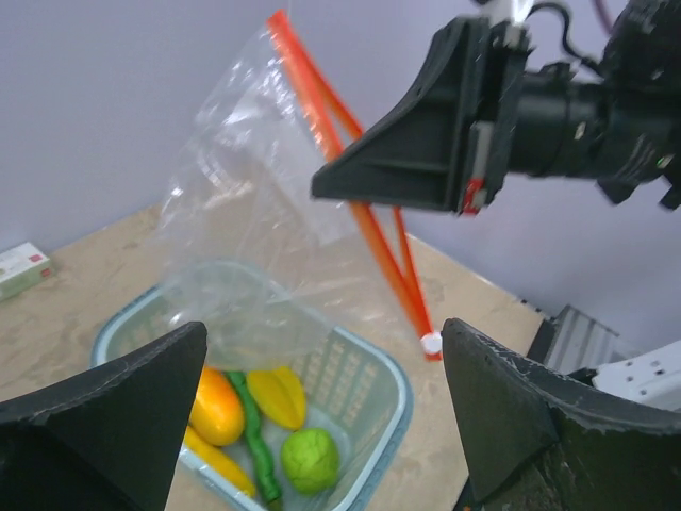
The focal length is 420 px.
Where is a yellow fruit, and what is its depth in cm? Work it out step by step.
Position in the image: (278, 391)
Endpoints: (257, 403), (304, 397)
Apparent size = √((304 − 257)² + (403 − 397)²) = 47 px
True size ≈ 5.9 cm
Distance = focal length × true size / apparent size = 420 × 5.9 / 47 = 52.7 cm
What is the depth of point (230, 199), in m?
0.298
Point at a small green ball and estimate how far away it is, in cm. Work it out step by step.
Position in the image: (311, 460)
Endpoints: (299, 430), (322, 490)
Apparent size = √((322 − 299)² + (490 − 430)²) = 64 px
True size ≈ 6.7 cm
Distance = focal length × true size / apparent size = 420 × 6.7 / 64 = 44.0 cm
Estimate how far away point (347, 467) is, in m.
0.481
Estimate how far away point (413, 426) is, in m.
0.570
